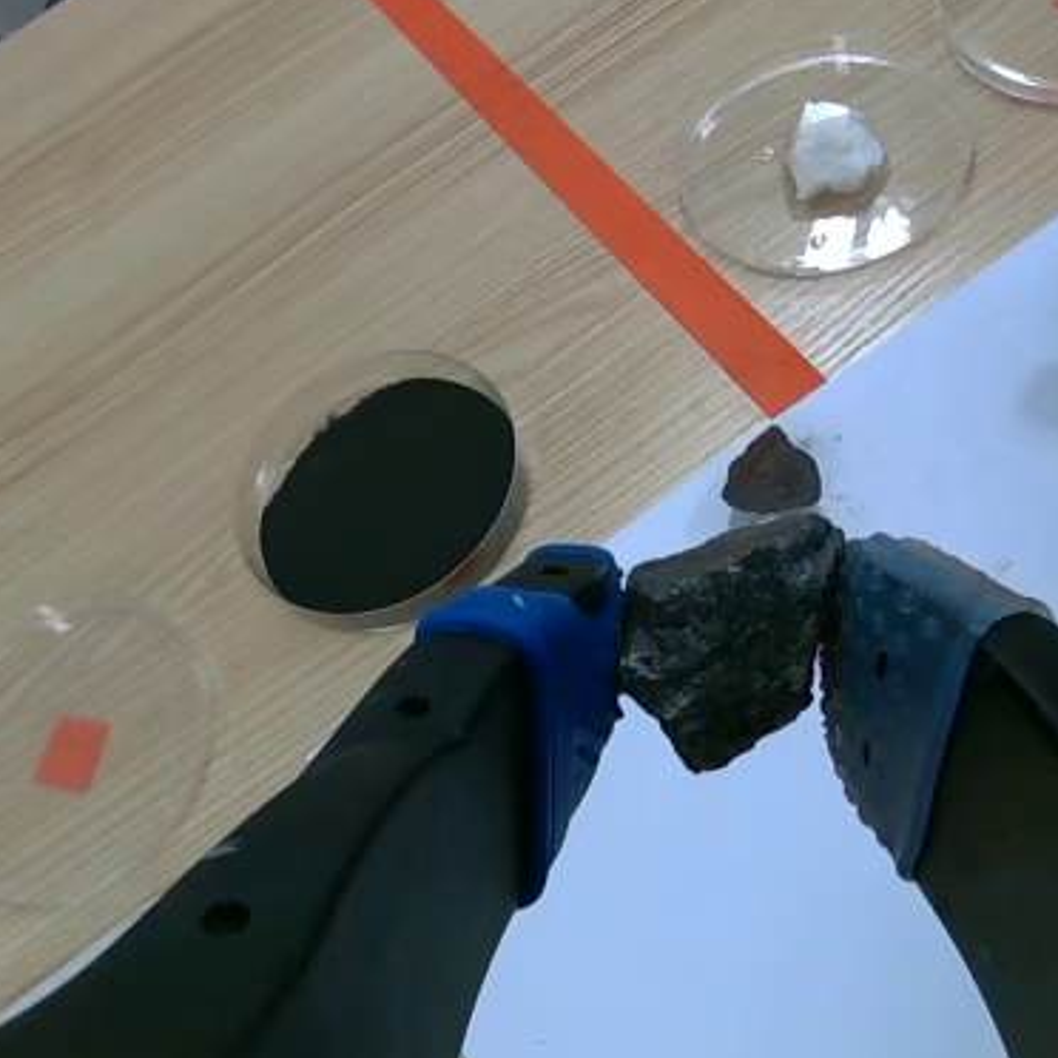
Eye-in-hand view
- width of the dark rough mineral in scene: 2.8cm
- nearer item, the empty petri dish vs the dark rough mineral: the dark rough mineral
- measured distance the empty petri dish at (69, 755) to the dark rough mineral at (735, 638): 25.8cm
